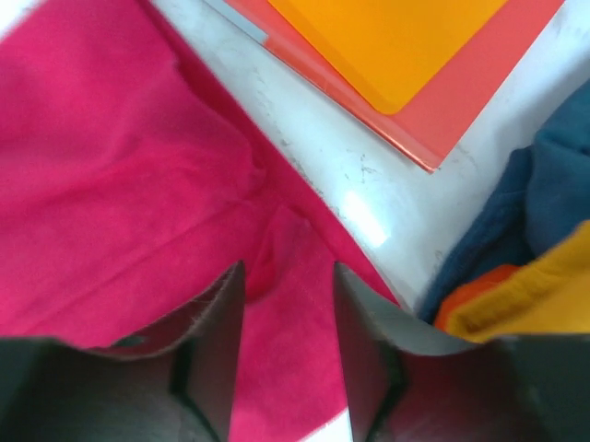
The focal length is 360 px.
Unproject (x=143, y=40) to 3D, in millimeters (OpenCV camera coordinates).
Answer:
(-66, -80, 156)

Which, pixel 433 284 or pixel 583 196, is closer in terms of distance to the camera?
pixel 583 196

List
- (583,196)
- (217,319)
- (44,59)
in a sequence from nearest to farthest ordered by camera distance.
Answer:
(217,319)
(583,196)
(44,59)

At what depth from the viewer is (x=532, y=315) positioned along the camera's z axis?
10.5 centimetres

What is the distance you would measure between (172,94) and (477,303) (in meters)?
0.152

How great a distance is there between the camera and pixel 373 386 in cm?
7.4

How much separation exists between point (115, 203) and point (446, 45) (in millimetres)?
156

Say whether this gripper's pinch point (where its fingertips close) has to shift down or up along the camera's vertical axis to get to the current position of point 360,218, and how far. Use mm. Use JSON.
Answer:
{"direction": "up", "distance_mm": 22}

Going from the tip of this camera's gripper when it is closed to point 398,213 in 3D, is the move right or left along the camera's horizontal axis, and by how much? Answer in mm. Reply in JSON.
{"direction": "right", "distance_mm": 51}

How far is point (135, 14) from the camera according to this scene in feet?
0.506

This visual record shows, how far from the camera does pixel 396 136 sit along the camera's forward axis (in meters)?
0.146

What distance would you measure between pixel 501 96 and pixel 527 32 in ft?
0.090

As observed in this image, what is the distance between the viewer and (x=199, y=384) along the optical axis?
0.242 ft

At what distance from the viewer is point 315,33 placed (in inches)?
5.42

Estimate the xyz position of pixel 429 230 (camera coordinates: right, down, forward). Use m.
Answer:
(0.064, 0.004, 0.170)

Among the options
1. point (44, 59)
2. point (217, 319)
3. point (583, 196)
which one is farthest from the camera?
point (44, 59)

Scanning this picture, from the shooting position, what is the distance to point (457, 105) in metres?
0.143

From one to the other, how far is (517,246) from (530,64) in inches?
3.19

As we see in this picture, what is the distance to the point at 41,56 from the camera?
15.7cm

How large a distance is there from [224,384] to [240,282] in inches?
1.47

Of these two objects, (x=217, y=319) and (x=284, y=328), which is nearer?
(x=217, y=319)

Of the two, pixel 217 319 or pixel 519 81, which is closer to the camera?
pixel 217 319

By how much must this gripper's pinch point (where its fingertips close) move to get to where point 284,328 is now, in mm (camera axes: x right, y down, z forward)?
(-2, 31, 27)

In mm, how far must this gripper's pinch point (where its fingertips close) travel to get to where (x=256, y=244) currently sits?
29

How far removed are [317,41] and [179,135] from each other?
0.237ft

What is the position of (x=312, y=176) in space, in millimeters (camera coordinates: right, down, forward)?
(9, -21, 167)

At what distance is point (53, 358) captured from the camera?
1.37 inches
